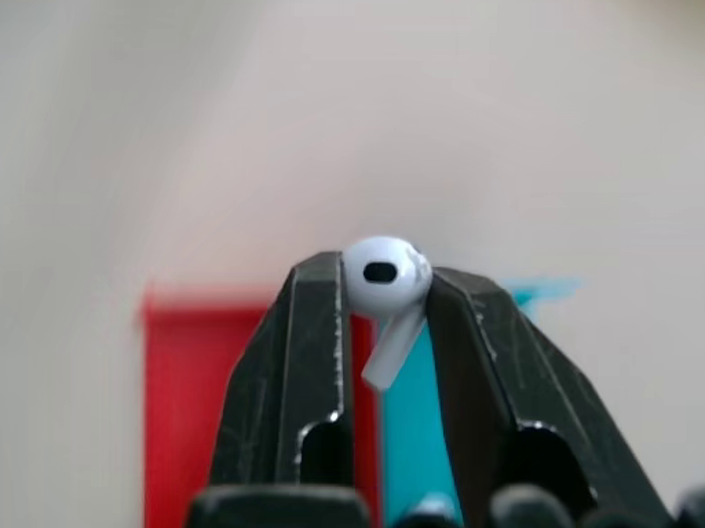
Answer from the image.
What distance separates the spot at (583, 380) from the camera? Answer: 66 mm
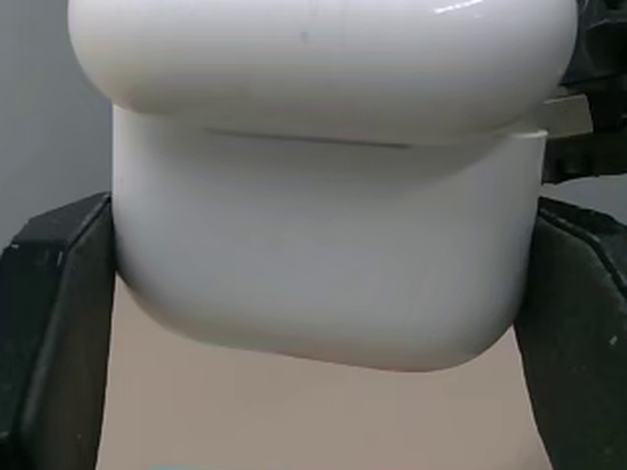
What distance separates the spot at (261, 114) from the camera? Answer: 79 mm
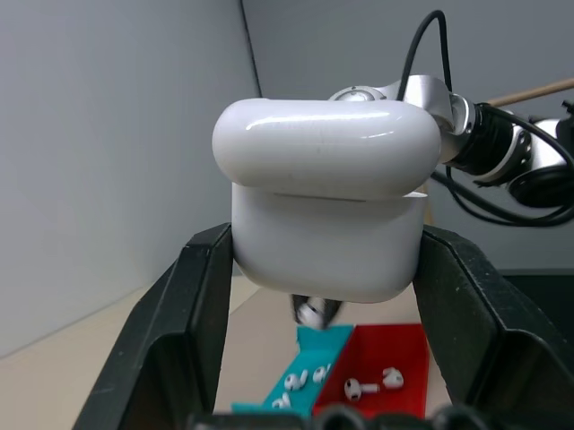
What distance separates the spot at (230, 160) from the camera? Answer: 78 mm
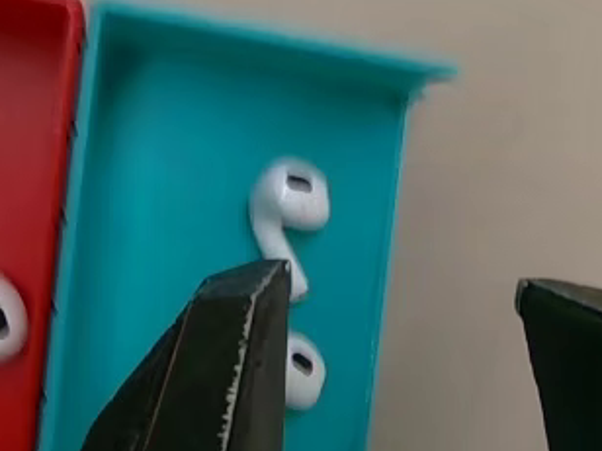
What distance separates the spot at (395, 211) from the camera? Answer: 190 mm
